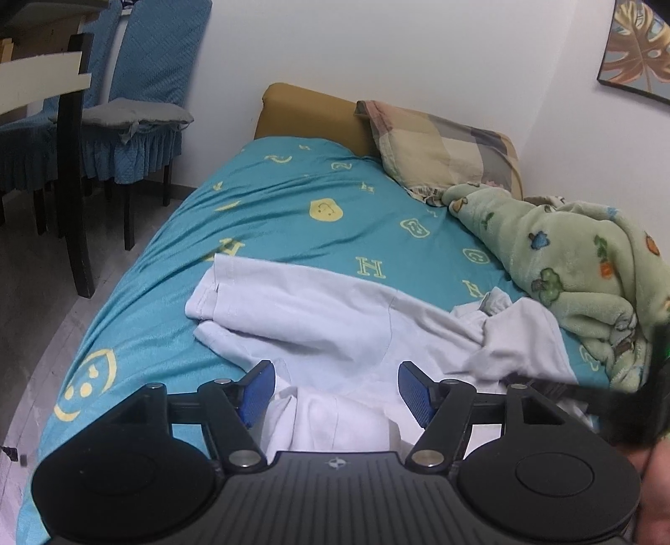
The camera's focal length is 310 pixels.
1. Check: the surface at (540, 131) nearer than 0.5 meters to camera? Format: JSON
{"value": false}
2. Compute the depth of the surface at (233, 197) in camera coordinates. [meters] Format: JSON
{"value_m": 0.477}
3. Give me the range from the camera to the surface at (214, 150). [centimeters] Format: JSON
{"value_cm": 110.6}
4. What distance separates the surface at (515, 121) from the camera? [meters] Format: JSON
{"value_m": 1.074}
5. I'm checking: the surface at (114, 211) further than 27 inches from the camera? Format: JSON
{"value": true}
